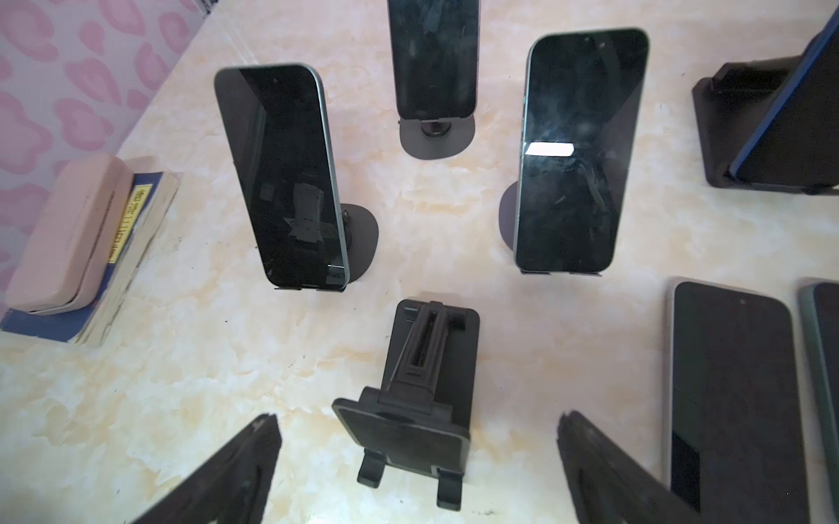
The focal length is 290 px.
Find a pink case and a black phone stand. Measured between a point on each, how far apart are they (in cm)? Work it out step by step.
Pink case: at (103, 186), depth ≈ 31.3 cm
Black phone stand: at (435, 139), depth ≈ 31.6 cm
Offset in the image plane ≈ 35.8 cm
Depth offset = 31.6 - 31.3 = 0.3 cm
Total distance = √(offset in the image plane² + depth offset²) = √(35.8² + 0.3²) = 35.8 cm
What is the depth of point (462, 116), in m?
0.258
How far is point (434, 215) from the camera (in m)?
0.284
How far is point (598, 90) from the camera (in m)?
0.186
